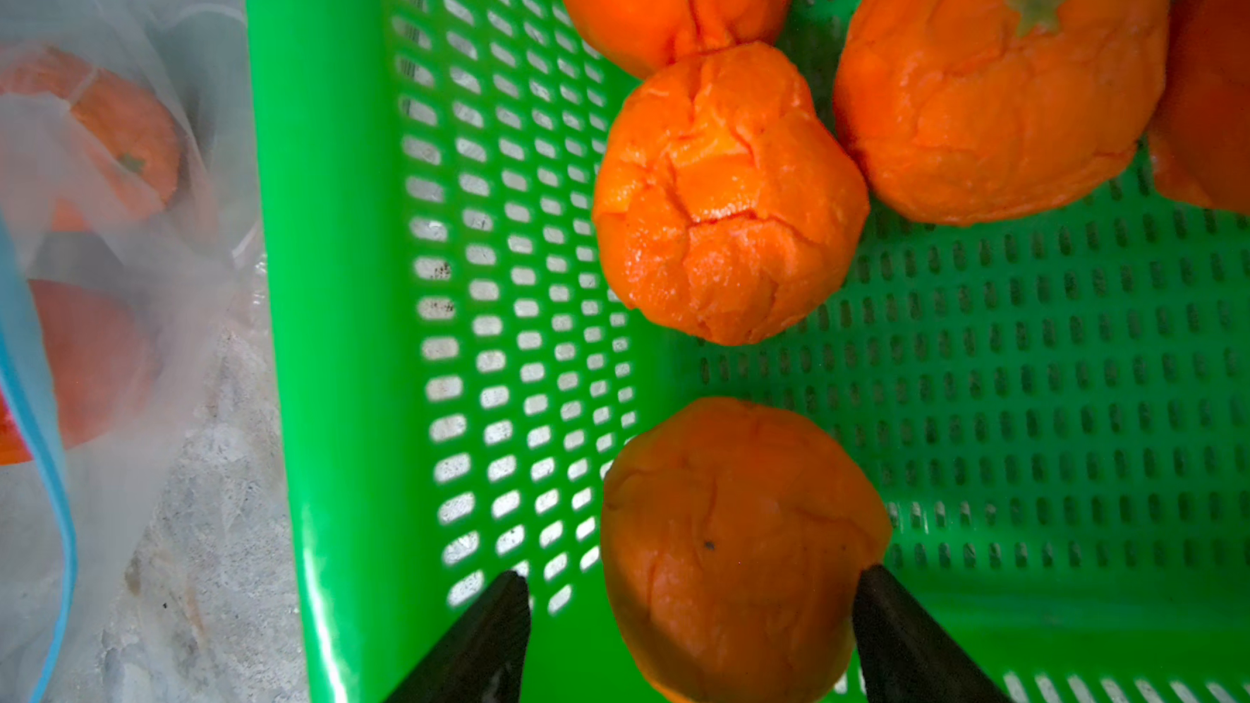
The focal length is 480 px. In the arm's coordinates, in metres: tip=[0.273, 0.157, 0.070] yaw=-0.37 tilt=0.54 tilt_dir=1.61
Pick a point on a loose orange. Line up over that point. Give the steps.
Loose orange: pixel (731, 548)
Where the gripper would land: (684, 593)
Offset right in the image ≈ 0.010 m
Offset up in the image ≈ 0.010 m
Image right, in the arm's axes = (cos(yaw), sin(yaw)) = (cos(-0.37), sin(-0.37)) = (0.932, -0.362)
Image up, in the arm's axes = (-sin(yaw), cos(yaw)) = (0.362, 0.932)
Move = offset right × image right + offset up × image up = 0.010 × (0.932, -0.362) + 0.010 × (0.362, 0.932) = (0.013, 0.006) m
Target = tip + move = (0.273, 0.157) + (0.013, 0.006) = (0.286, 0.163) m
Length of the move = √(0.013² + 0.006²) = 0.014 m
Lined up to begin with (within 0.02 m)? 0.014 < 0.02, so yes
